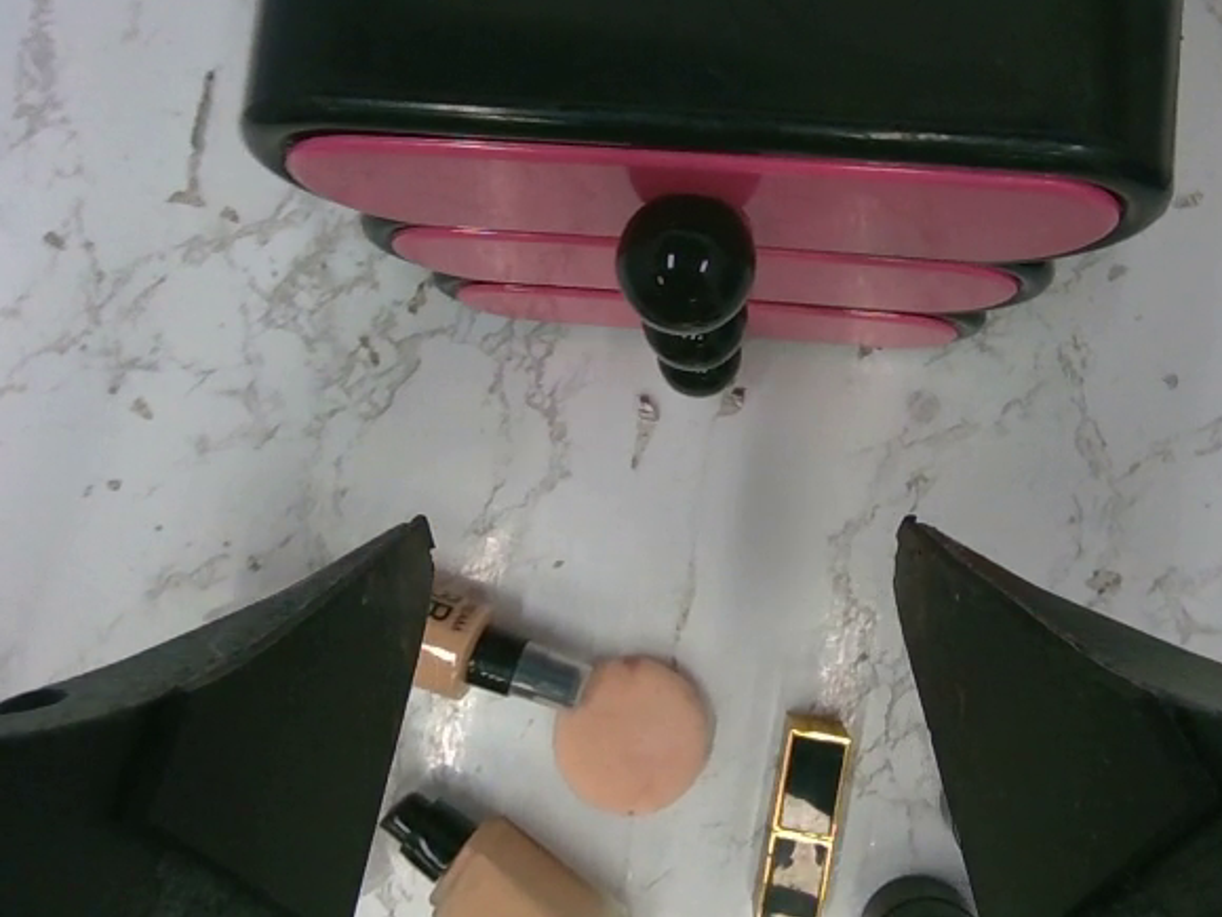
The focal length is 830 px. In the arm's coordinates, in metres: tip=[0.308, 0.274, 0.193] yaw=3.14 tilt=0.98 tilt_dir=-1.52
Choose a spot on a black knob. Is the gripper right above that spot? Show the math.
Black knob: at (685, 249)
Where the gripper would land: (700, 533)
Offset right in the picture ≈ 0.005 m
Offset up in the picture ≈ 0.060 m
Picture right, in the arm's axes = (cos(yaw), sin(yaw)) = (cos(3.14), sin(3.14)) = (-1.000, 0.002)
Picture up, in the arm's axes = (-sin(yaw), cos(yaw)) = (-0.002, -1.000)
Move = offset right · picture right + offset up · picture up = 0.005 · (-1.000, 0.002) + 0.060 · (-0.002, -1.000) = (-0.005, -0.060) m
Goal = tip + move = (0.308, 0.274) + (-0.005, -0.060) = (0.303, 0.214) m
Length of the move = √((-0.005)² + (-0.060)²) = 0.060 m
Lined up (within 0.02 m)? 0.060 ≥ 0.02, so no
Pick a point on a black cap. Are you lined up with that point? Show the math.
Black cap: at (428, 829)
Where the gripper would land: (700, 533)
Offset right in the picture ≈ -0.101 m
Offset up in the picture ≈ -0.108 m
Picture right, in the arm's axes = (cos(yaw), sin(yaw)) = (cos(3.14), sin(3.14)) = (-1.000, 0.002)
Picture up, in the arm's axes = (-sin(yaw), cos(yaw)) = (-0.002, -1.000)
Move = offset right · picture right + offset up · picture up = -0.101 · (-1.000, 0.002) + (-0.108) · (-0.002, -1.000) = (0.101, 0.108) m
Goal = tip + move = (0.308, 0.274) + (0.101, 0.108) = (0.409, 0.382) m
Length of the move = √(0.101² + 0.108²) = 0.148 m
Lined up (within 0.02 m)? 0.148 ≥ 0.02, so no
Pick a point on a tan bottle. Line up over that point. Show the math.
Tan bottle: at (498, 882)
Where the gripper would land: (700, 533)
Offset right in the picture ≈ -0.073 m
Offset up in the picture ≈ -0.124 m
Picture right, in the arm's axes = (cos(yaw), sin(yaw)) = (cos(3.14), sin(3.14)) = (-1.000, 0.002)
Picture up, in the arm's axes = (-sin(yaw), cos(yaw)) = (-0.002, -1.000)
Move = offset right · picture right + offset up · picture up = -0.073 · (-1.000, 0.002) + (-0.124) · (-0.002, -1.000) = (0.073, 0.124) m
Goal = tip + move = (0.308, 0.274) + (0.073, 0.124) = (0.381, 0.398) m
Length of the move = √(0.073² + 0.124²) = 0.144 m
Lined up before moving (within 0.02 m)? 0.144 ≥ 0.02, so no
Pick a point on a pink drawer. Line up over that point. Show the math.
Pink drawer: at (502, 258)
Where the gripper would land: (700, 533)
Offset right in the picture ≈ -0.052 m
Offset up in the picture ≈ 0.080 m
Picture right, in the arm's axes = (cos(yaw), sin(yaw)) = (cos(3.14), sin(3.14)) = (-1.000, 0.002)
Picture up, in the arm's axes = (-sin(yaw), cos(yaw)) = (-0.002, -1.000)
Move = offset right · picture right + offset up · picture up = -0.052 · (-1.000, 0.002) + 0.080 · (-0.002, -1.000) = (0.052, -0.080) m
Goal = tip + move = (0.308, 0.274) + (0.052, -0.080) = (0.360, 0.194) m
Length of the move = √(0.052² + (-0.080)²) = 0.095 m
Lined up before moving (within 0.02 m)? 0.095 ≥ 0.02, so no
